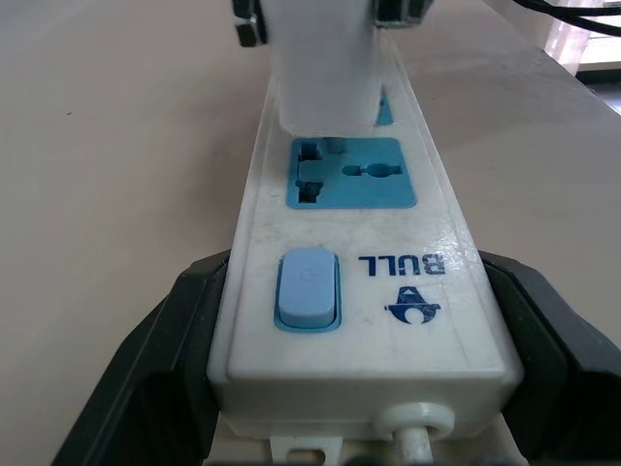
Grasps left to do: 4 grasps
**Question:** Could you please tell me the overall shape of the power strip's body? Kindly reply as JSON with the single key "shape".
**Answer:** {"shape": "long rectangular box"}

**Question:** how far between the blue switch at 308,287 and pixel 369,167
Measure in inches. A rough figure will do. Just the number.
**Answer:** 2

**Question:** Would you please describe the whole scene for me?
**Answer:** A white power strip with blue details lies on a pale, plain surface, with black gripper fingers on either side of it. Something white stands over its far part, partly hiding it. Dark cables and a bright area can be seen in the top right corner.

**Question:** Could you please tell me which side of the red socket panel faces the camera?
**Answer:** The socket panel is blue, not red.

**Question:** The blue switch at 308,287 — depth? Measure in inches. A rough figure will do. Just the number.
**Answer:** 3

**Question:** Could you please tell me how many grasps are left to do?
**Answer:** There are 4 grasps left to do.

